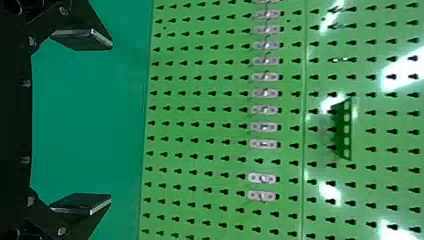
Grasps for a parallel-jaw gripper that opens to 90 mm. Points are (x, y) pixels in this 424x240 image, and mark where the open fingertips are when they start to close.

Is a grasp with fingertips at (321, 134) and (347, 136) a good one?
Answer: No

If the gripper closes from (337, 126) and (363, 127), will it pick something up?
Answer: Yes

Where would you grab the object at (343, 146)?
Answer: [[336, 135], [363, 130]]

